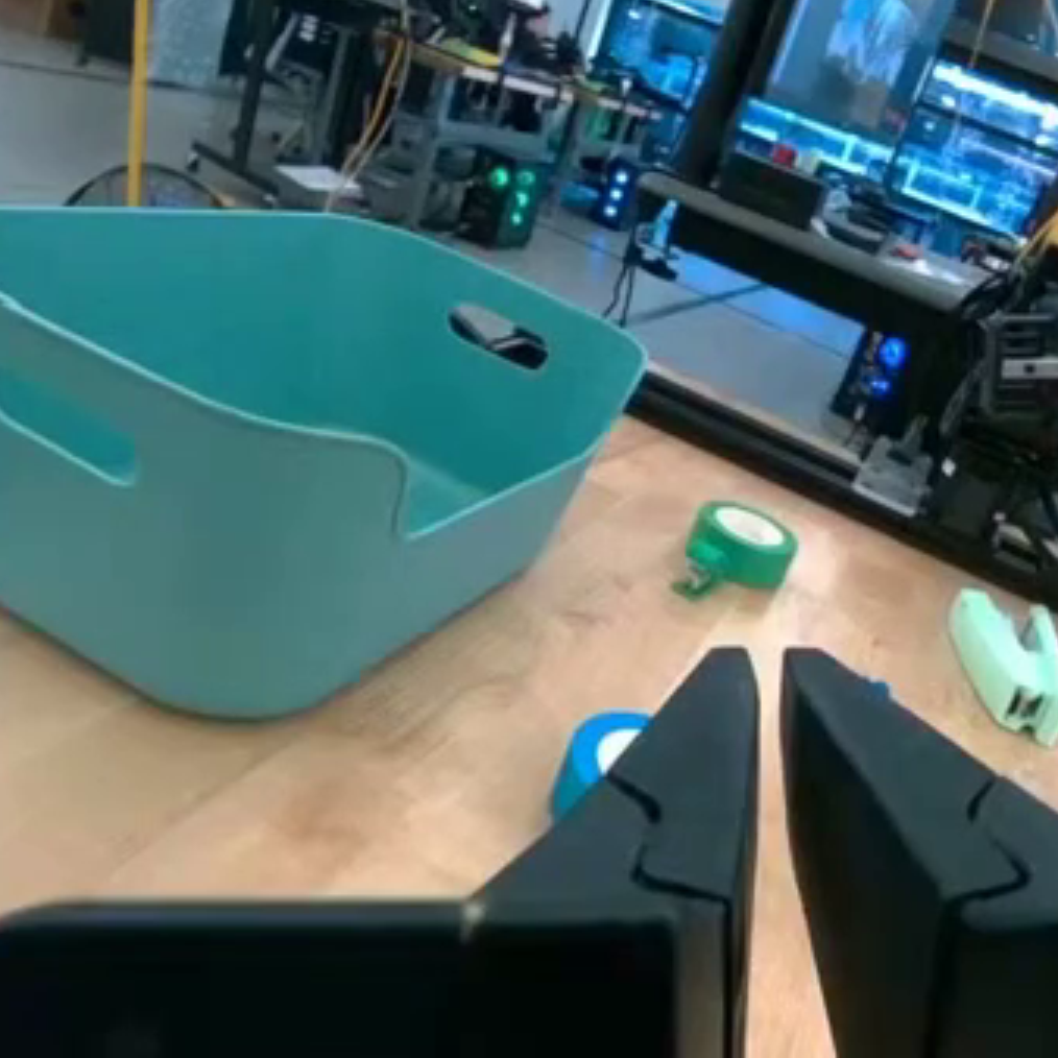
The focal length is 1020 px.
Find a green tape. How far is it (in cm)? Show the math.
Position in the image: (749, 546)
Edges: (687, 549), (796, 549)
Size in the image = 796 − 687 = 109 px
Physical size ≈ 6.5 cm
Distance = focal length × physical size / size in the image = 1020 × 6.5 / 109 = 60.8 cm
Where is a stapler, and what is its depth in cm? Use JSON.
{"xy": [1015, 662], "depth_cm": 55.0}
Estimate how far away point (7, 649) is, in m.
0.320
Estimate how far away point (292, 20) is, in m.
3.701
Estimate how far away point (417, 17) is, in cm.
363.5
